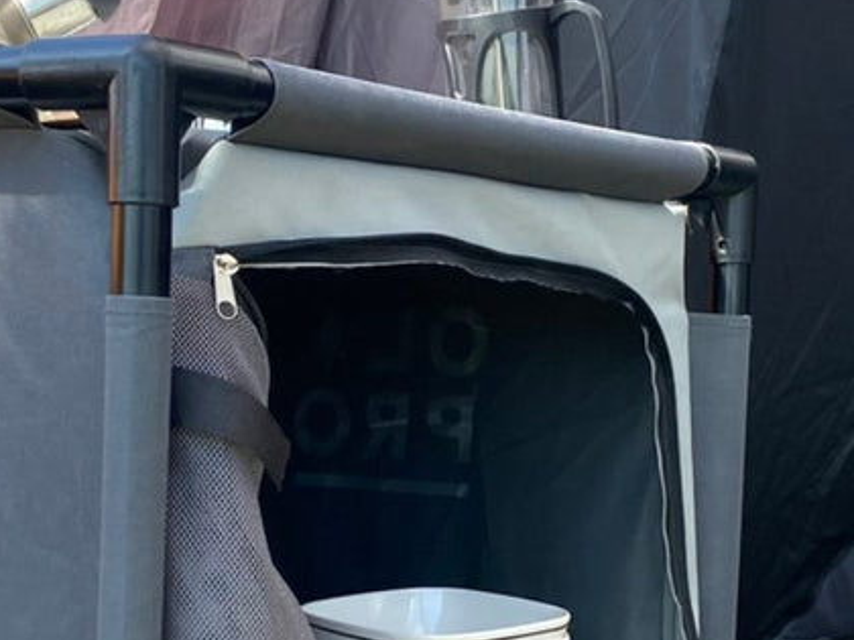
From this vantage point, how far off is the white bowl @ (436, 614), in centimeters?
Maybe 199.5 cm.
